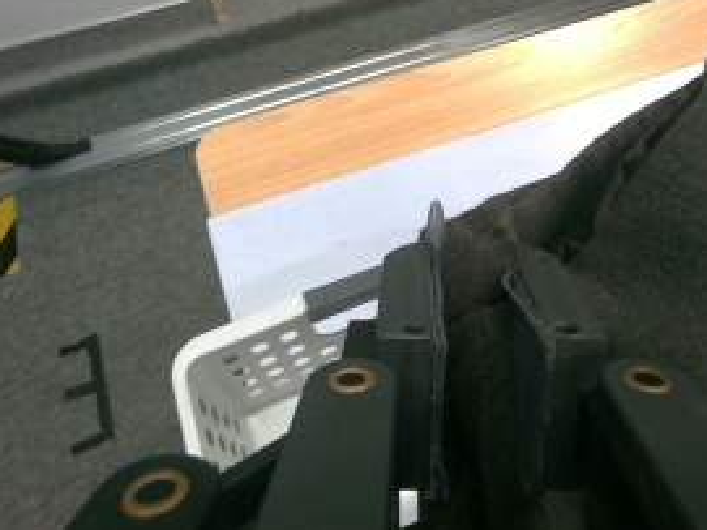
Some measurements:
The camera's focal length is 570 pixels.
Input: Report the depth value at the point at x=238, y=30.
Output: 55.2 in or so.
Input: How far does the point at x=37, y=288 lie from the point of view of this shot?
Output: Looks like 46.1 in.
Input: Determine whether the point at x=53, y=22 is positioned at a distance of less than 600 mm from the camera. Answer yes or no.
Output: No
